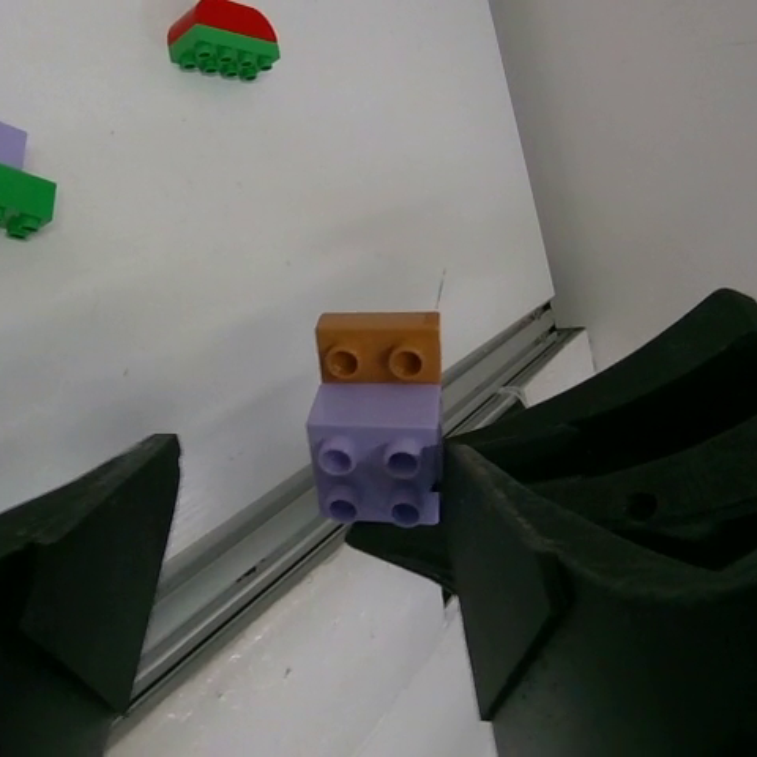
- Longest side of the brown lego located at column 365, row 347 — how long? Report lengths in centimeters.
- 3.1 cm
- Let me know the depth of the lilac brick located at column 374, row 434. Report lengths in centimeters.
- 14.9 cm
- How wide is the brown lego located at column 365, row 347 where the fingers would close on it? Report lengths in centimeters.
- 1.8 cm
